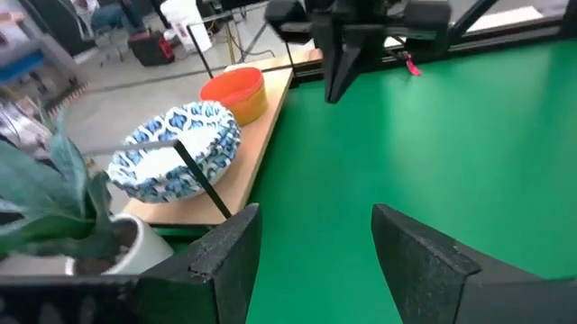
**Tell me how much farther the gripper must advance to line up with the bowl @ (157, 184).**
218 mm

**Tell me how much farther the gripper must advance to line up with the wooden board @ (195, 211).**
247 mm

**The wooden board @ (195, 211): left or right of the hand?**
left

**Is the bowl @ (157, 184) sitting left or right of the fingertips?**
left

